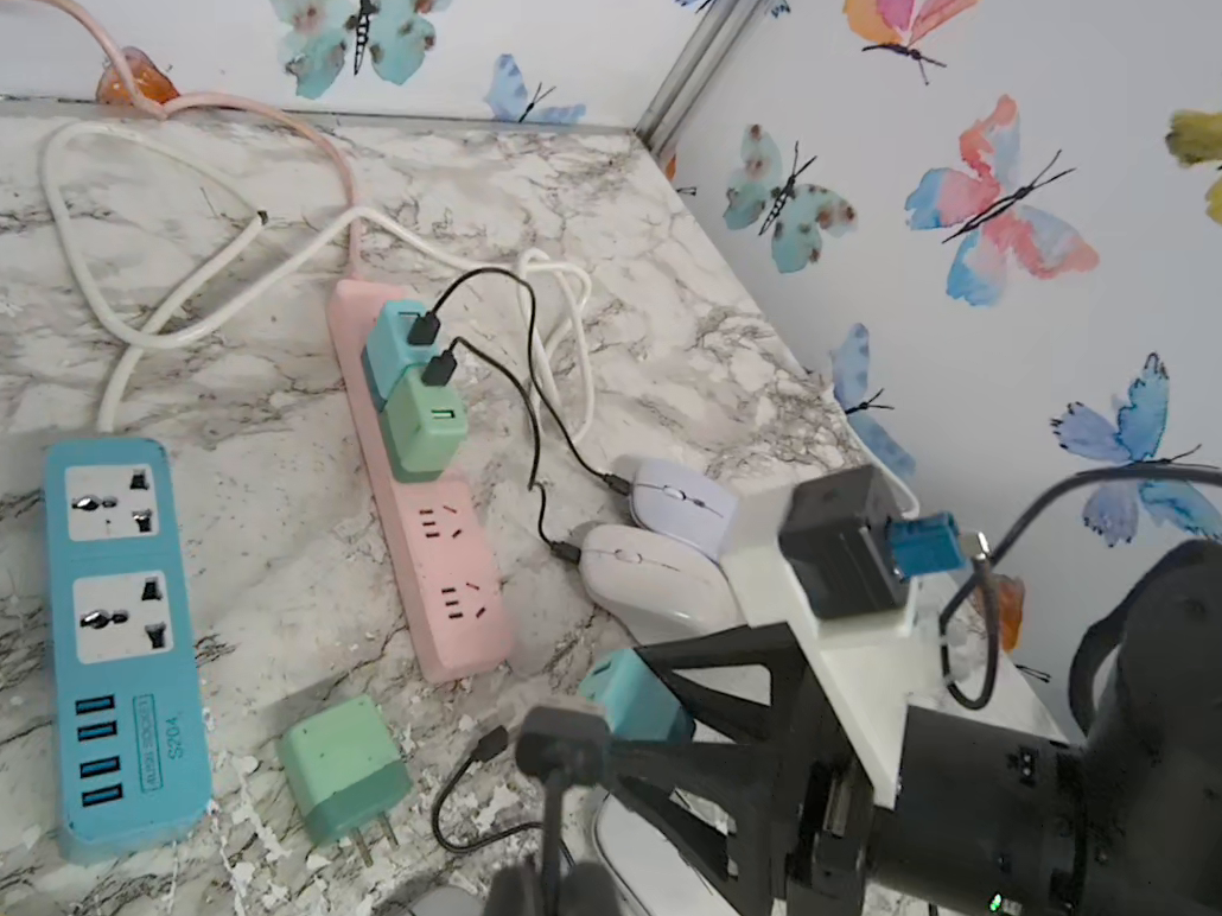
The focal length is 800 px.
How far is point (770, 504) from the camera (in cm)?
23.2
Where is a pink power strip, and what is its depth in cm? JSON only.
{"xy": [444, 561], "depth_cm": 41.0}
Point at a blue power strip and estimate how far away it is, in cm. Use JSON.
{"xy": [128, 685], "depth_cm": 30.7}
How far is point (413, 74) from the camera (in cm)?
63.8
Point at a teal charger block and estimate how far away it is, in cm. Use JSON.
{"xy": [642, 710], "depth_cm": 31.4}
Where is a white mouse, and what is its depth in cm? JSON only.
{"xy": [650, 576], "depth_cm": 48.0}
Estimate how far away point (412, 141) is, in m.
0.63
